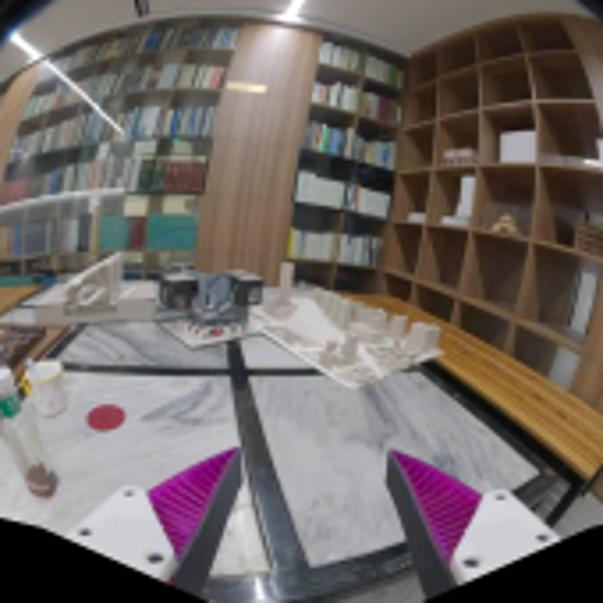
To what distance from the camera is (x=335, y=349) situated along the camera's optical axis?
0.954 metres

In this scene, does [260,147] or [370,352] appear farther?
[260,147]

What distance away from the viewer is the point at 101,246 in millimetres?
2206

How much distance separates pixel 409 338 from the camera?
1.146 metres

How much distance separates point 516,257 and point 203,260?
8.205 feet

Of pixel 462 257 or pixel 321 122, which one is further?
pixel 321 122

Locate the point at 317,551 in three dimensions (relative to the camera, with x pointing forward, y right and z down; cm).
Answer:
(30.8, 1.7, 32.5)

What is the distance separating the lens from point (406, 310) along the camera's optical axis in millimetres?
2289

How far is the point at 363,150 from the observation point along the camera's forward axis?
2.627m

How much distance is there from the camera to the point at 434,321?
6.761 feet

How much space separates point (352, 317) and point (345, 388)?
54.6 centimetres

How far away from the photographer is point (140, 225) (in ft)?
7.451

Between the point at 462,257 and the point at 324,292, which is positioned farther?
the point at 462,257

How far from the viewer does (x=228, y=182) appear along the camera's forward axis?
2.348 metres

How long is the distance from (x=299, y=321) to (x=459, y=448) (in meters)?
0.748

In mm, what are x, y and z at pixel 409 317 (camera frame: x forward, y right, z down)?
(2067, 750, 100)

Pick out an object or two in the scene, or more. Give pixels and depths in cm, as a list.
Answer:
- wooden bench [505,391]: 101.4 cm

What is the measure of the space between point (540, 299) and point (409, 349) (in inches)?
54.84
